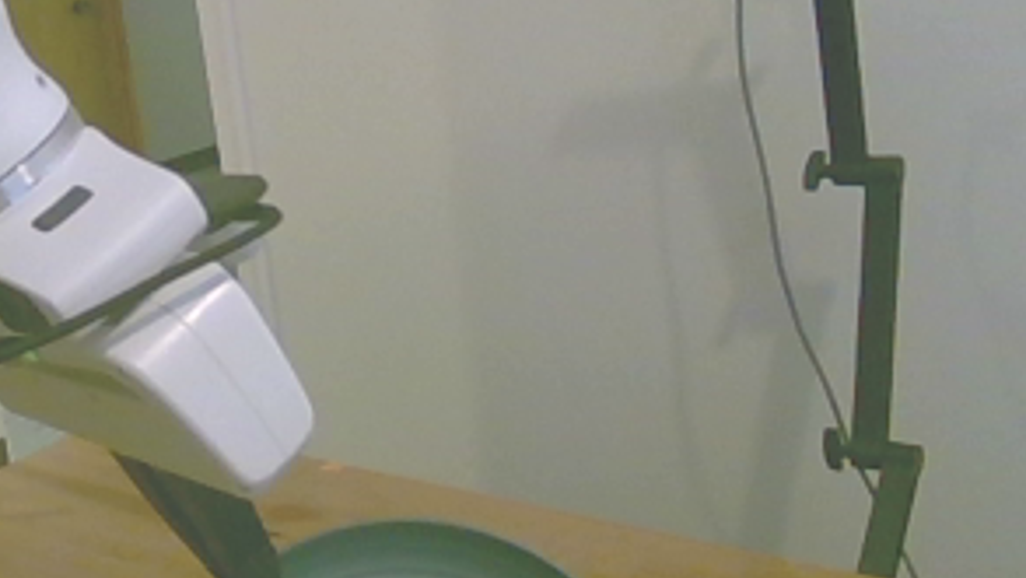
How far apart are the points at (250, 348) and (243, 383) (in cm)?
1.2
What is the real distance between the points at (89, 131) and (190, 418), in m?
0.11
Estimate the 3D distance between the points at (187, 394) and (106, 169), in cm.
8.3
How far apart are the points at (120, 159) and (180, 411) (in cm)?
9.2
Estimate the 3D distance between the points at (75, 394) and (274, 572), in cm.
12.3
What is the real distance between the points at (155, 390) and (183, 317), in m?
0.03
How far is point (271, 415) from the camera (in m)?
0.45
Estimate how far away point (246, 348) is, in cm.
44.0
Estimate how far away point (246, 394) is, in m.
0.44
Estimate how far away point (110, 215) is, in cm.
43.6
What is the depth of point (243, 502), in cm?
54.5
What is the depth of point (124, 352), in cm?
42.4
